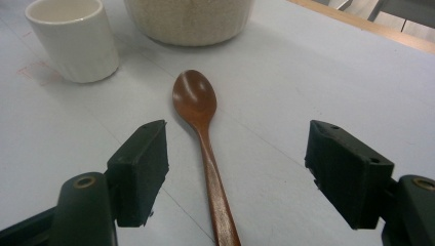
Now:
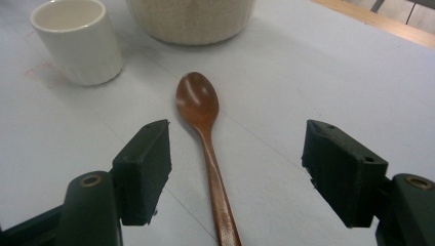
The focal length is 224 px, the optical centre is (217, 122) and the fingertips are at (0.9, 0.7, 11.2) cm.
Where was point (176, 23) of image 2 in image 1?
[174, 22]
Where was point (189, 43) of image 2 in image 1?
[187, 44]
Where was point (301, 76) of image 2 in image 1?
[300, 77]
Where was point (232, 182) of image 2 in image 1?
[230, 180]
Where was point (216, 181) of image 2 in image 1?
[214, 179]
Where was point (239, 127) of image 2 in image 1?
[238, 125]
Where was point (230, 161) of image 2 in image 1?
[228, 158]
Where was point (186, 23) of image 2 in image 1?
[184, 22]
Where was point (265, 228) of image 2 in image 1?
[266, 227]
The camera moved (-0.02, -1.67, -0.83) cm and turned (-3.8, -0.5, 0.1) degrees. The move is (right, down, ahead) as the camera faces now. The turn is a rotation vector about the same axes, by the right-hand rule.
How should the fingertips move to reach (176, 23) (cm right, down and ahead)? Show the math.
Same point in image 1: (174, 22)
Lens distortion: small
With the camera's turn undone = (174, 22) rotated by (3.8, 0.5, -0.1) degrees = (174, 4)
Parallax in y = 4 - 23 = -19 px
Pixels from centre = 4 - 122 = -118 px
Depth = (focal length * move down - pixels from centre * move ahead) / parallax = (224 * (-1.67) - (-118) * (-0.83)) / (-19) = (-374.08 - 97.94) / (-19) = -472.02 / (-19) = 24.8 cm
Right of the camera = (x - centre x) * depth / focal length = (176 - 217) * 24.8 / 224 = -4.5 cm
Down from the camera = (y - centre y) * depth / focal length = (23 - 122) * 24.8 / 224 = -11.0 cm
Offset = (right, down, depth) - fingertips = (-4.5, -11.0, 24.8) - (0.9, 0.7, 11.2) = (-5.4, -11.7, 13.6) cm
Would closing now pinch that exact spot? no
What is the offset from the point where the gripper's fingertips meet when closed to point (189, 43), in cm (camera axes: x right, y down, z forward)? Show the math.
Same point in image 1: (187, 44)
Lens distortion: small
With the camera's turn undone = (187, 44) rotated by (3.8, 0.5, -0.1) degrees = (188, 27)
Parallax in y = 27 - 43 = -16 px
Pixels from centre = 27 - 122 = -95 px
Depth = (focal length * move down - pixels from centre * move ahead) / parallax = (224 * (-1.67) - (-95) * (-0.83)) / (-16) = (-374.08 - 78.85) / (-16) = -452.93 / (-16) = 28.3 cm
Right of the camera = (x - centre x) * depth / focal length = (189 - 217) * 28.3 / 224 = -3.5 cm
Down from the camera = (y - centre y) * depth / focal length = (43 - 122) * 28.3 / 224 = -10.0 cm
Offset = (right, down, depth) - fingertips = (-3.5, -10.0, 28.3) - (0.9, 0.7, 11.2) = (-4.4, -10.7, 17.1) cm
Would closing now pinch that exact spot? no
